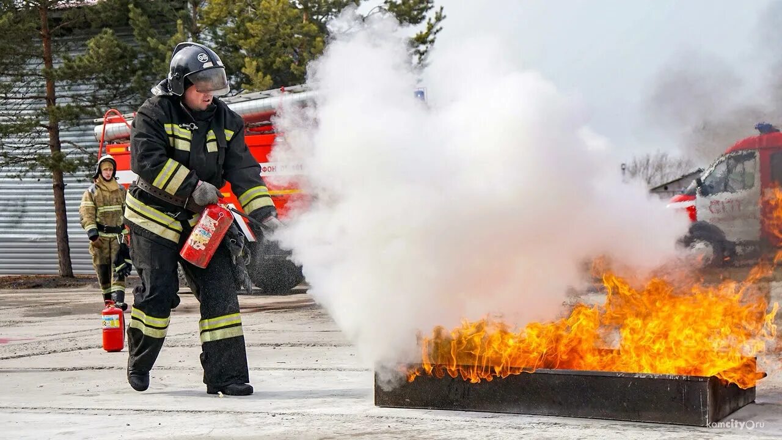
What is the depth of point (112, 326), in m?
7.148
